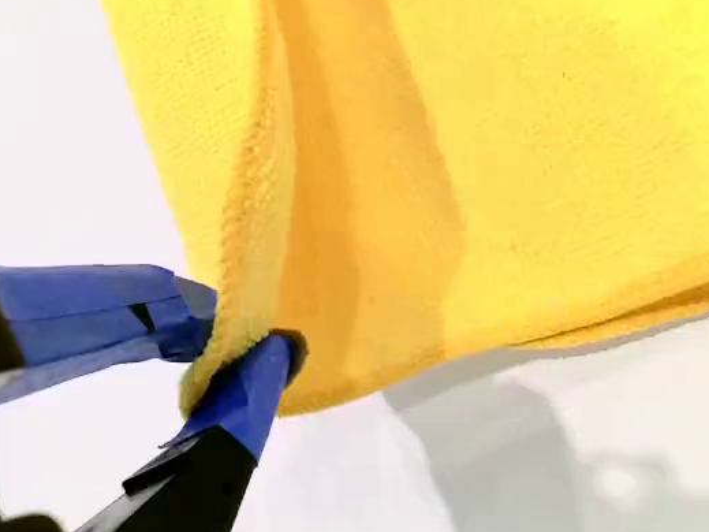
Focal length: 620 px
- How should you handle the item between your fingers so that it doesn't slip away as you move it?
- Keep a firm pinch on its edge and move it slowly and smoothly.
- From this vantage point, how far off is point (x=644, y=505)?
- Its depth is about 6.3 inches.
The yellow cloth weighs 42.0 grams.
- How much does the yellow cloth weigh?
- 42.0 grams
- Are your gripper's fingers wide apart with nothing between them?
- No, they are pinching part of something.
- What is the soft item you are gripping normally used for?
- Wiping and cleaning surfaces
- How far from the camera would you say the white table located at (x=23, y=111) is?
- It's 13.8 inches away.
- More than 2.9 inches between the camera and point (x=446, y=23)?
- Yes.
